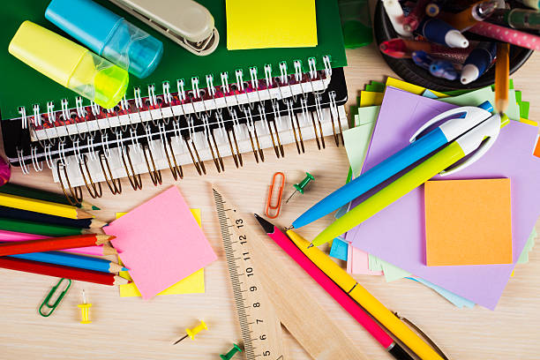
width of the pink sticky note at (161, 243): 0.06 m.
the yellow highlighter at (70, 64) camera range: 0.31 m.
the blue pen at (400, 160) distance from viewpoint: 0.34 m.
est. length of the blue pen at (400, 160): 0.13 m.
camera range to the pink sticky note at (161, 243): 0.36 m.
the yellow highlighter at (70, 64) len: 0.07 m.
